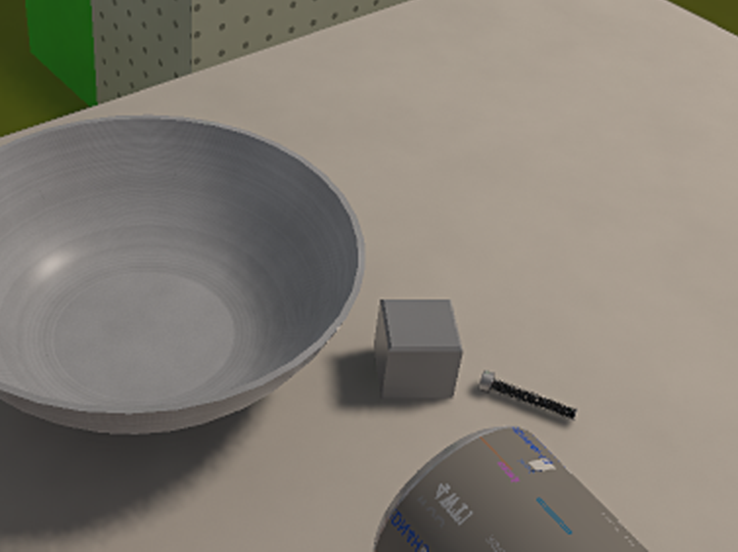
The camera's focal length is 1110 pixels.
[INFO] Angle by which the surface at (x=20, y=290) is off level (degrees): 38 deg
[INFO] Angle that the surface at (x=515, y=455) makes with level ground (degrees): 14 deg
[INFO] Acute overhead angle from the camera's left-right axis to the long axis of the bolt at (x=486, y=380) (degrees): 23 deg
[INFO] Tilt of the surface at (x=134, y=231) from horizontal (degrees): 39 deg
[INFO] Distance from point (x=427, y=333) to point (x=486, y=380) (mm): 37 mm
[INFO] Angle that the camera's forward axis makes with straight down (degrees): 49 deg
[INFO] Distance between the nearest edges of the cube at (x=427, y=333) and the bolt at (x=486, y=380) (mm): 11 mm
